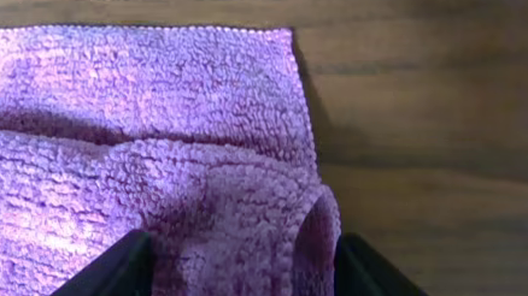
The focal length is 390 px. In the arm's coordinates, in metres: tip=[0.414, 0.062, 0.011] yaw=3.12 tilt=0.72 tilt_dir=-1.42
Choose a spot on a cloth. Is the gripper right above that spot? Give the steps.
Cloth: at (163, 161)
Spot straight below the gripper: (240, 263)
Error right in the image ≈ -0.019 m
Error up in the image ≈ 0.024 m
Image right, in the arm's axes = (cos(yaw), sin(yaw)) = (cos(3.12), sin(3.12)) = (-1.000, 0.022)
Image up, in the arm's axes = (-sin(yaw), cos(yaw)) = (-0.022, -1.000)
Move = error right * image right + error up * image up = -0.019 * (-1.000, 0.022) + 0.024 * (-0.022, -1.000) = (0.018, -0.024) m
Target = tip + move = (0.414, 0.062) + (0.018, -0.024) = (0.432, 0.038) m
Distance to move = sqrt(0.018^2 + (-0.024)^2) = 0.030 m
Lined up (within 0.02 m)? 0.030 >= 0.02, so no
